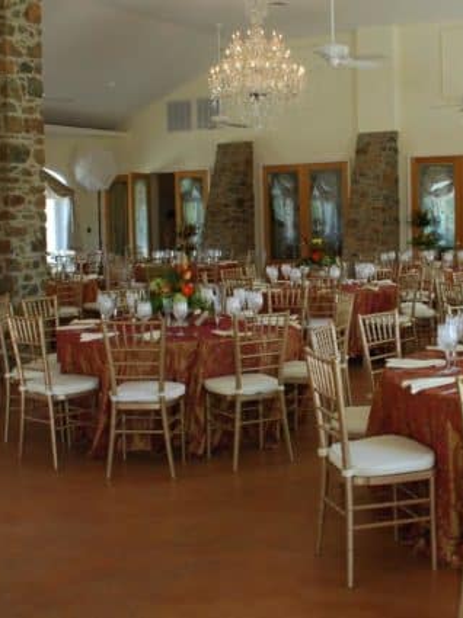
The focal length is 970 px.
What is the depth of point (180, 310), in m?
6.652
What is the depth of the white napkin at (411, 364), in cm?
485.2
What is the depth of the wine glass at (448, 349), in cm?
464.1
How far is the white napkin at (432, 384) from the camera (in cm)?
437.3
